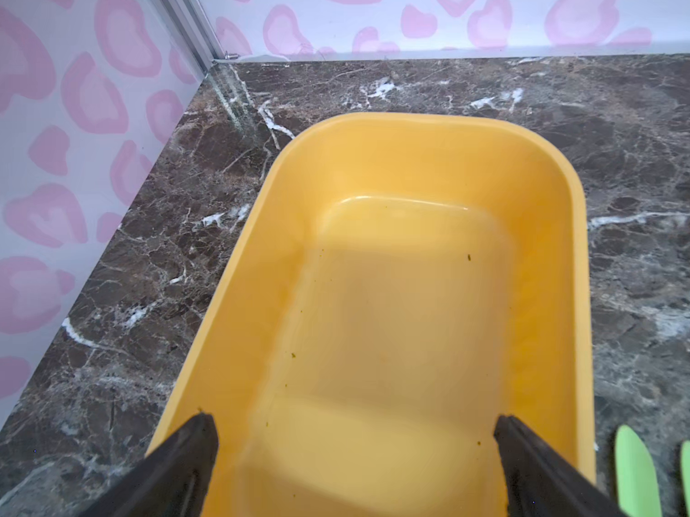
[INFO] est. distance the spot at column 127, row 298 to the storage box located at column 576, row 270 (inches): 11.6
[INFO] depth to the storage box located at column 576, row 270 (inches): 5.0
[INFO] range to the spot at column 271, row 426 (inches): 7.3
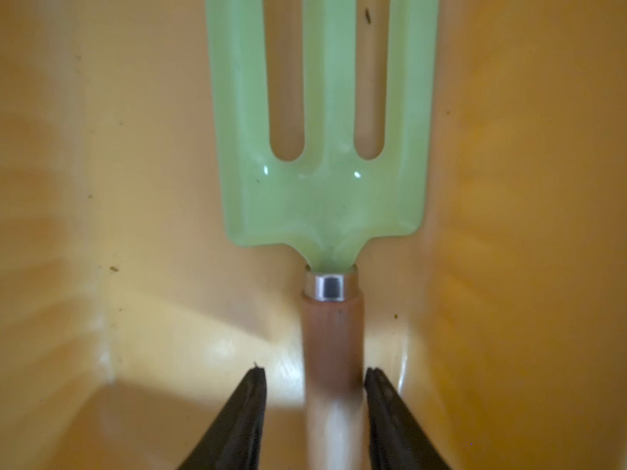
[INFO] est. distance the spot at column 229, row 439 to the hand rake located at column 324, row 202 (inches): 2.6
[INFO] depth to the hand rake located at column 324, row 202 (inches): 3.5
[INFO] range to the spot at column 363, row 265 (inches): 4.2
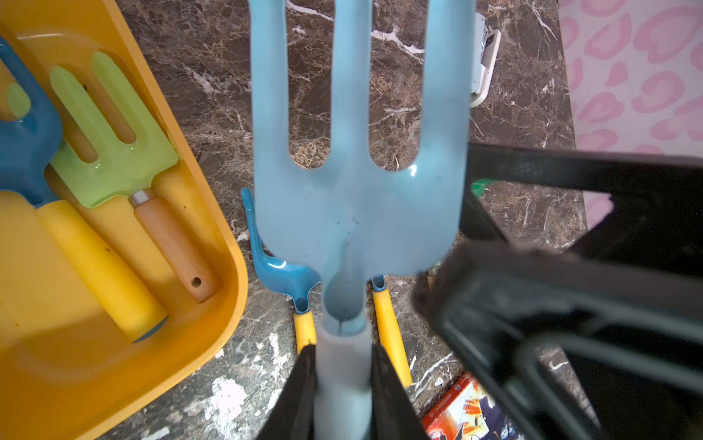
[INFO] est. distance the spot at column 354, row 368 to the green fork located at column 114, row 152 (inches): 8.4
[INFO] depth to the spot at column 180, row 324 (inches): 7.6
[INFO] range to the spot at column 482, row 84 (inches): 12.3
